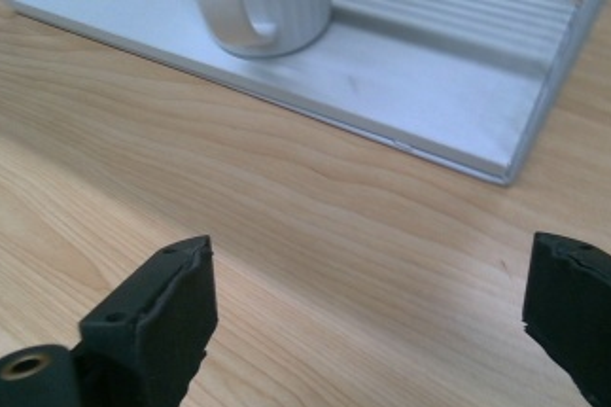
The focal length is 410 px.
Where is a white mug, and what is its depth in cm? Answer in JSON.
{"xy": [258, 27], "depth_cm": 23.9}
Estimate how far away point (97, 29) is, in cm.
28.3
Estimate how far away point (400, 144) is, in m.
0.22
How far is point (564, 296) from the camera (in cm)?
8.4
